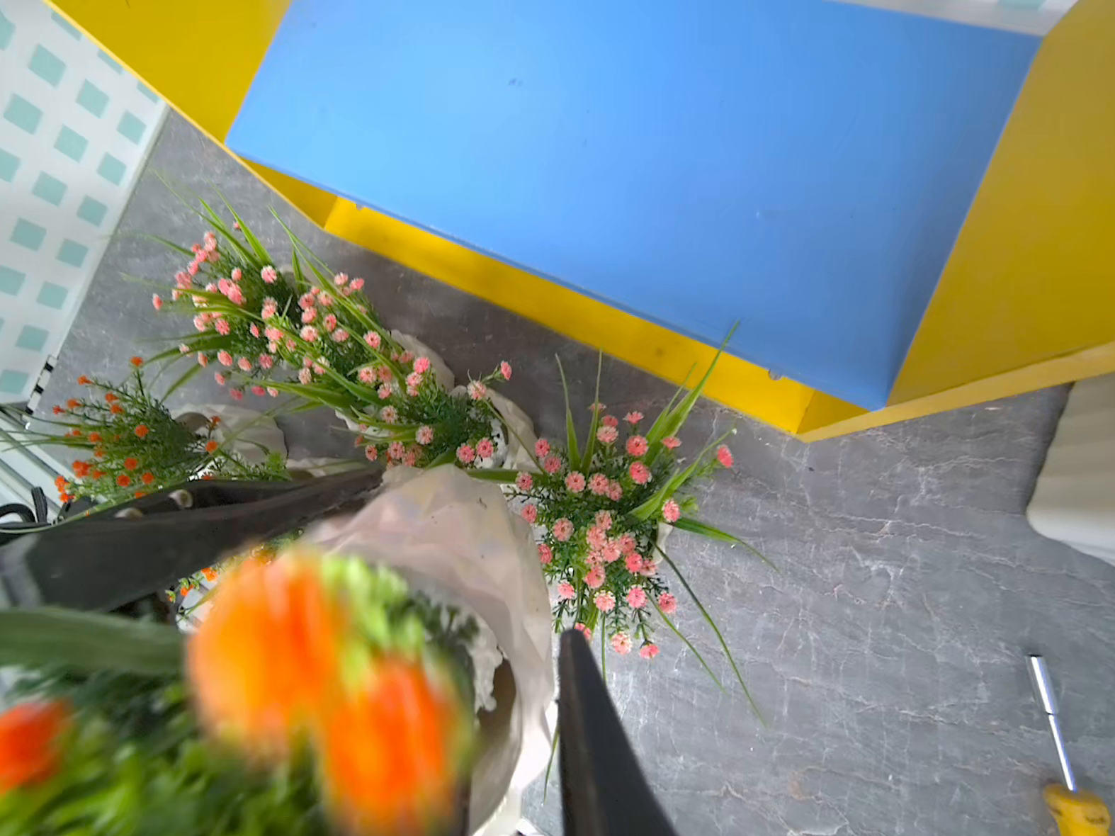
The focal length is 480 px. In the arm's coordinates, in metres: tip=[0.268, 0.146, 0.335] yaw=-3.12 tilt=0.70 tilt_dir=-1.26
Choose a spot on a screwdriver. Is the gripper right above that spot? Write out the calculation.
Screwdriver: at (1058, 737)
Spot straight below the gripper: (579, 582)
Gap right in the image: about 0.297 m
Gap up in the image: about -0.096 m
Image right, in the arm's axes = (cos(yaw), sin(yaw)) = (cos(-3.12), sin(-3.12)) = (-1.000, -0.022)
Image up, in the arm's axes = (-sin(yaw), cos(yaw)) = (0.022, -1.000)
Move = gap right * image right + gap up * image up = 0.297 * (-1.000, -0.022) + (-0.096) * (0.022, -1.000) = (-0.299, 0.089) m
Goal = tip + move = (0.268, 0.146) + (-0.299, 0.089) = (-0.031, 0.235) m
Distance to move = sqrt((-0.299)^2 + 0.089^2) = 0.312 m
Lined up (within 0.02 m)? 0.312 >= 0.02, so no
